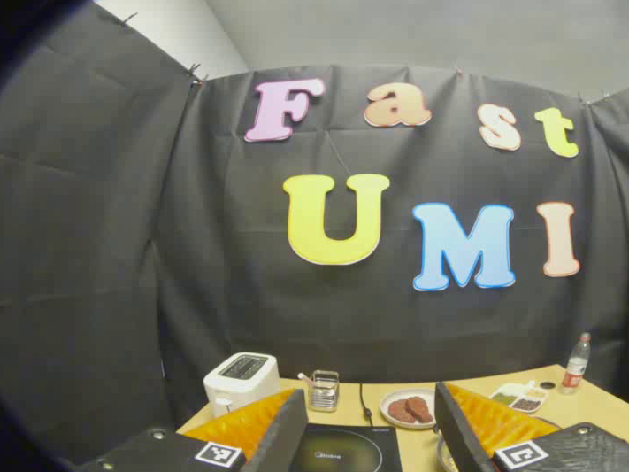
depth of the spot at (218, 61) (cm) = 126
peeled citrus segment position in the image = not in this picture
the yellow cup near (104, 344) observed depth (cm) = yellow cup not visible
